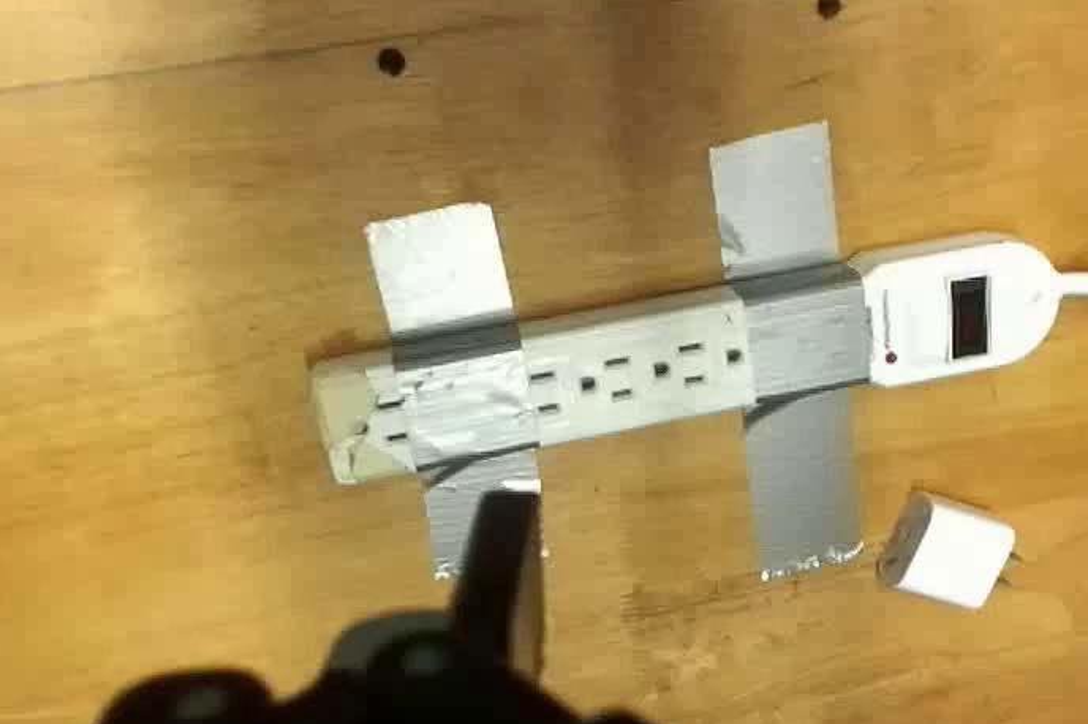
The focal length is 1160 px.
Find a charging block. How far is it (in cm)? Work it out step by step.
Position in the image: (955, 550)
Edge pixels: (892, 533), (1004, 573)
Size in the image = √((1004 − 892)² + (573 − 533)²) = 119 px
Real size ≈ 5.1 cm
Depth = focal length × real size ÷ size in the image = 1160 × 5.1 ÷ 119 = 49.7 cm
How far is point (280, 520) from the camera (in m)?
0.466
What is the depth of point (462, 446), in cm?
44.0
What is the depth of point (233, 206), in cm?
41.8
